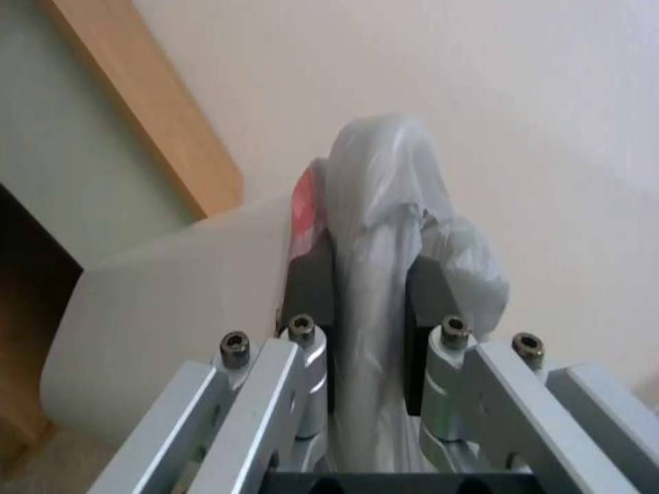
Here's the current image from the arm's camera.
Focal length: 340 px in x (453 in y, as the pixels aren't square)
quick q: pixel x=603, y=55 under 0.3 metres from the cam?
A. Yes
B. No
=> B
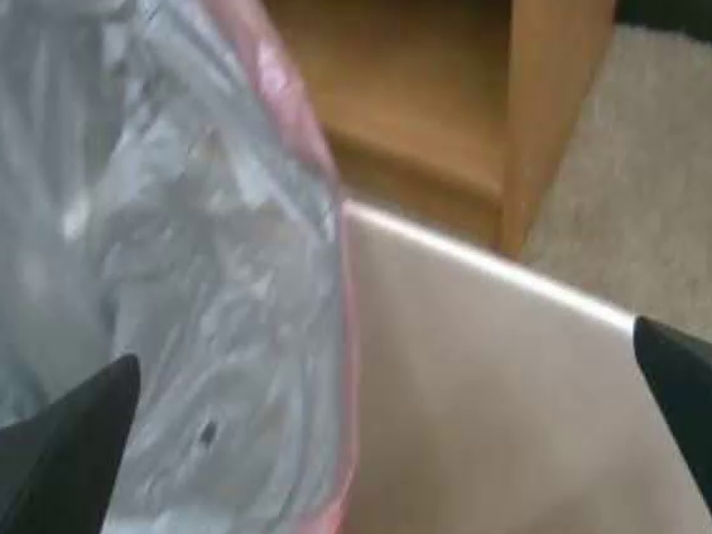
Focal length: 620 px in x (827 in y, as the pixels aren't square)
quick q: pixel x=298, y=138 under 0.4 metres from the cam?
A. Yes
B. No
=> A
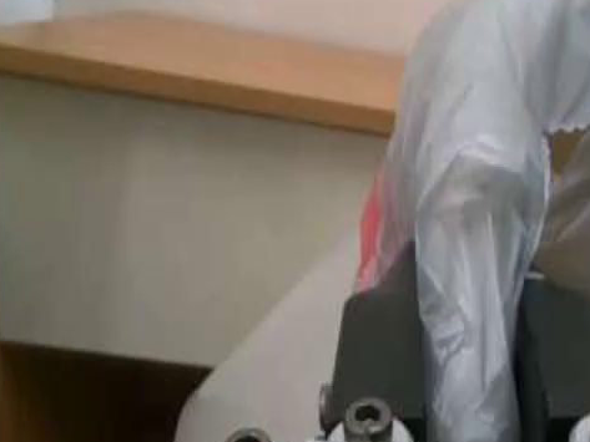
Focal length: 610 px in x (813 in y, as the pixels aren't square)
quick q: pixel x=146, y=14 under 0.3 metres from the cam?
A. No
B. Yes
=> A
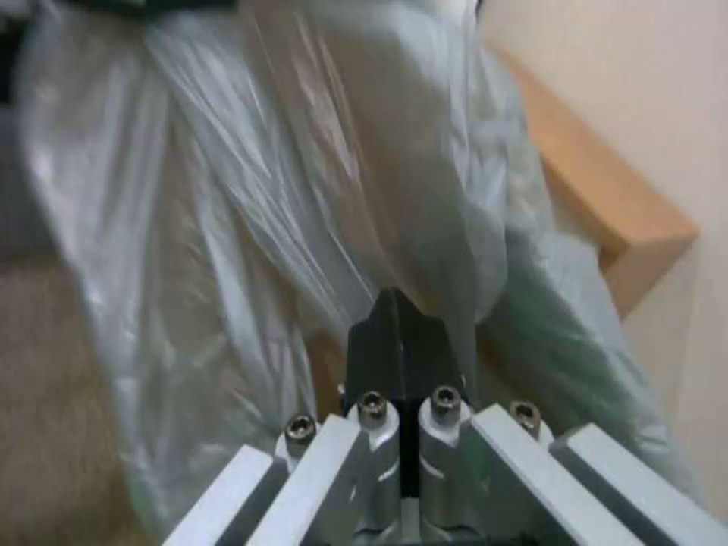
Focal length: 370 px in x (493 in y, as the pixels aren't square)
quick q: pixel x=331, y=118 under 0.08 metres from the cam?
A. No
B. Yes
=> A
